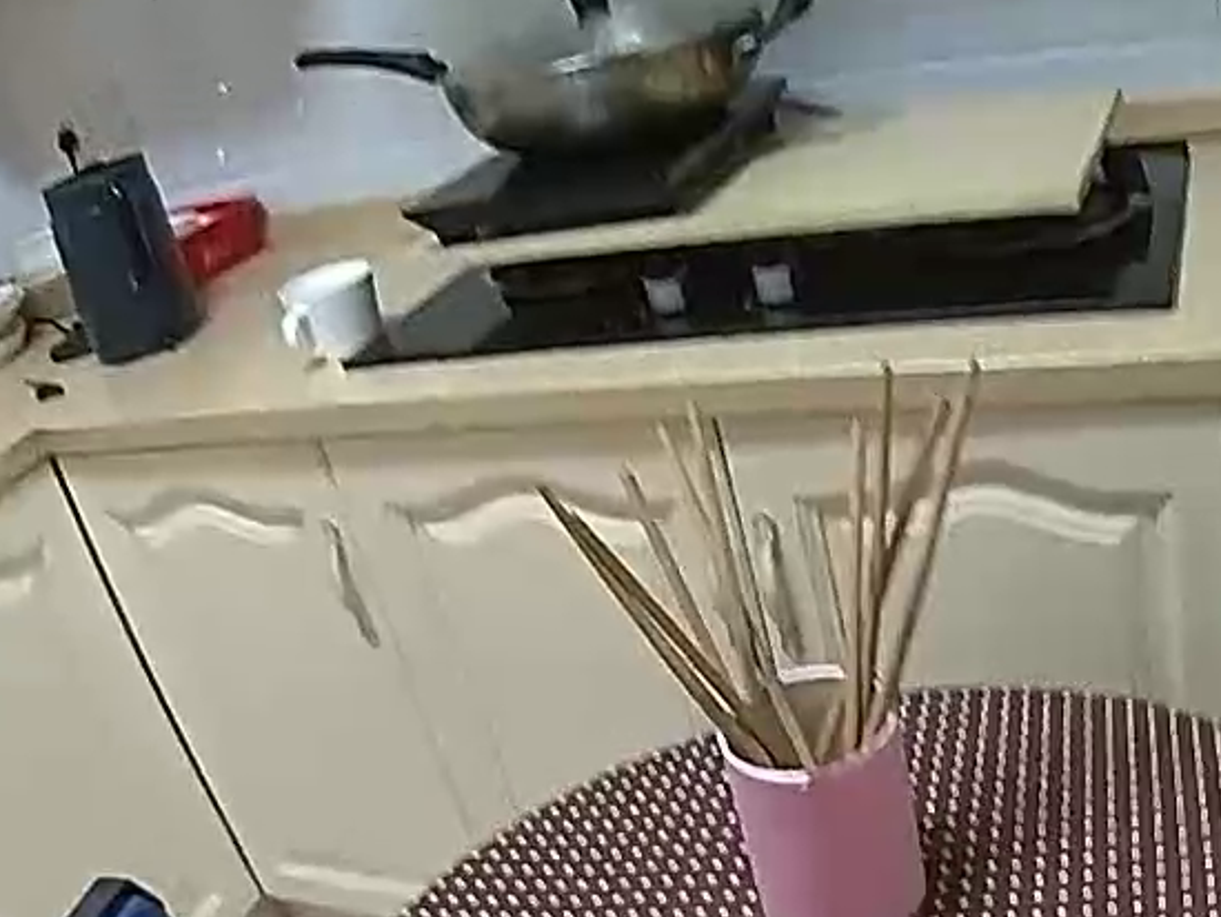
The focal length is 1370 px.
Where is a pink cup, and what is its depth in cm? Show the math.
Location: (826, 833)
Edges: (746, 857), (917, 826)
Span in the image = √((917 − 746)² + (857 − 826)²) = 174 px
True span ≈ 7.7 cm
Depth = focal length × true span ÷ span in the image = 1370 × 7.7 ÷ 174 = 60.6 cm
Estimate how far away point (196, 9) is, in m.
1.69
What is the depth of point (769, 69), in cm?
147.4
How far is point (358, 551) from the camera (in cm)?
127.2
